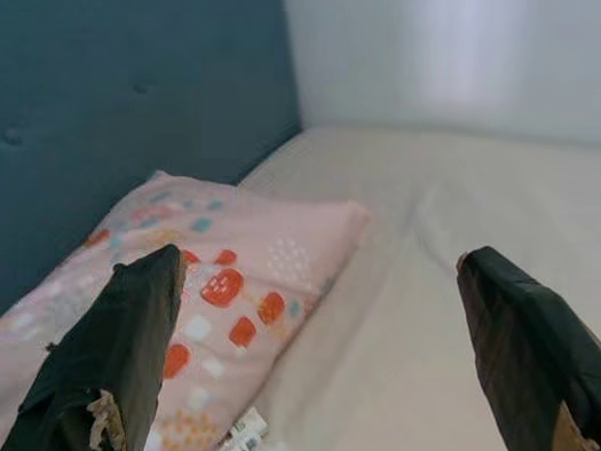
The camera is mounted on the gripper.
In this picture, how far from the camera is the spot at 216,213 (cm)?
The spot at 216,213 sits about 56 centimetres away.

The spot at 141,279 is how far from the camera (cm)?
9 centimetres from the camera.

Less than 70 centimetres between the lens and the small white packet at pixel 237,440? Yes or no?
yes

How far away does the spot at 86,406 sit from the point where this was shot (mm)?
Approximately 62 millimetres.

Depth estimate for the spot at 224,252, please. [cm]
Looks like 50 centimetres.

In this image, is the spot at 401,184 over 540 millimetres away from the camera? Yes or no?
yes

